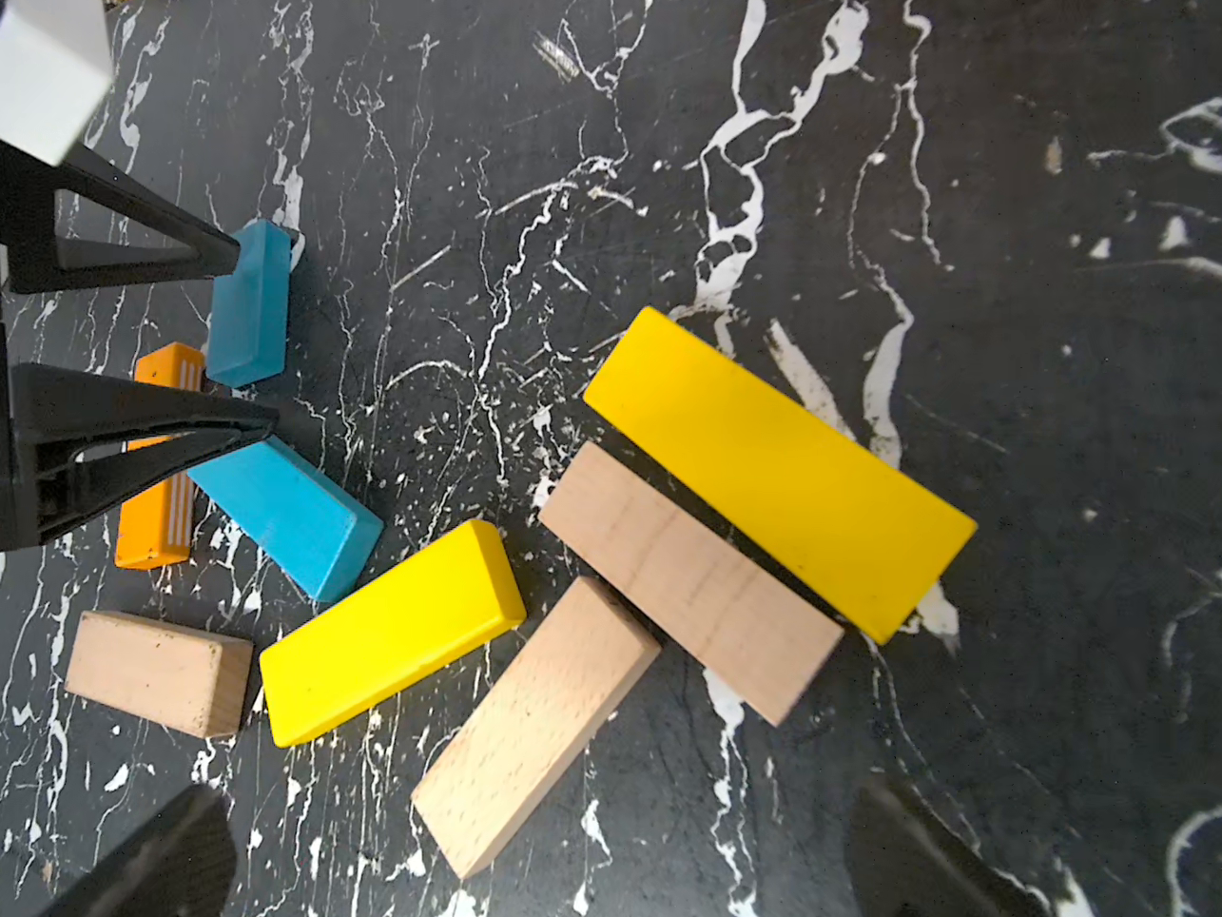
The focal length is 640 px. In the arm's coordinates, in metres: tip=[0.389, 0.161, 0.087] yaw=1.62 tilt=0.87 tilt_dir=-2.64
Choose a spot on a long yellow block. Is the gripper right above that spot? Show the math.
Long yellow block: pixel (819, 501)
Where the gripper would land: (685, 751)
Gap right in the picture: about 0.039 m
Gap up in the picture: about 0.052 m
Picture right, in the arm's axes = (cos(yaw), sin(yaw)) = (cos(1.62), sin(1.62)) = (-0.049, 0.999)
Picture up, in the arm's axes = (-sin(yaw), cos(yaw)) = (-0.999, -0.049)
Move = gap right * picture right + gap up * picture up = 0.039 * (-0.049, 0.999) + 0.052 * (-0.999, -0.049) = (-0.054, 0.036) m
Target = tip + move = (0.389, 0.161) + (-0.054, 0.036) = (0.335, 0.197) m
Length of the move = sqrt((-0.054)^2 + 0.036^2) = 0.065 m
Lined up (within 0.02 m)? 0.065 >= 0.02, so no
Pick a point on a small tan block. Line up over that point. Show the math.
Small tan block: pixel (160, 672)
Where the gripper would land: (685, 751)
Gap right in the picture: about -0.190 m
Gap up in the picture: about 0.015 m
Picture right, in the arm's axes = (cos(yaw), sin(yaw)) = (cos(1.62), sin(1.62)) = (-0.049, 0.999)
Picture up, in the arm's axes = (-sin(yaw), cos(yaw)) = (-0.999, -0.049)
Move = gap right * picture right + gap up * picture up = -0.190 * (-0.049, 0.999) + 0.015 * (-0.999, -0.049) = (-0.006, -0.191) m
Target = tip + move = (0.389, 0.161) + (-0.006, -0.191) = (0.383, -0.030) m
Length of the move = sqrt((-0.006)^2 + (-0.191)^2) = 0.191 m
Lined up already (within 0.02 m)? 0.191 >= 0.02, so no
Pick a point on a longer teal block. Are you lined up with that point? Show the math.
Longer teal block: pixel (286, 505)
Where the gripper would land: (685, 751)
Gap right in the picture: about -0.132 m
Gap up in the picture: about 0.068 m
Picture right, in the arm's axes = (cos(yaw), sin(yaw)) = (cos(1.62), sin(1.62)) = (-0.049, 0.999)
Picture up, in the arm's axes = (-sin(yaw), cos(yaw)) = (-0.999, -0.049)
Move = gap right * picture right + gap up * picture up = -0.132 * (-0.049, 0.999) + 0.068 * (-0.999, -0.049) = (-0.061, -0.135) m
Target = tip + move = (0.389, 0.161) + (-0.061, -0.135) = (0.328, 0.026) m
Length of the move = sqrt((-0.061)^2 + (-0.135)^2) = 0.148 m
Lined up (within 0.02 m)? 0.148 >= 0.02, so no
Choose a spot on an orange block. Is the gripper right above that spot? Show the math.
Orange block: pixel (160, 514)
Where the gripper would land: (685, 751)
Gap right in the picture: about -0.203 m
Gap up in the picture: about 0.070 m
Picture right, in the arm's axes = (cos(yaw), sin(yaw)) = (cos(1.62), sin(1.62)) = (-0.049, 0.999)
Picture up, in the arm's axes = (-sin(yaw), cos(yaw)) = (-0.999, -0.049)
Move = gap right * picture right + gap up * picture up = -0.203 * (-0.049, 0.999) + 0.070 * (-0.999, -0.049) = (-0.060, -0.206) m
Target = tip + move = (0.389, 0.161) + (-0.060, -0.206) = (0.329, -0.045) m
Length of the move = sqrt((-0.060)^2 + (-0.206)^2) = 0.215 m
Lined up (within 0.02 m)? 0.215 >= 0.02, so no
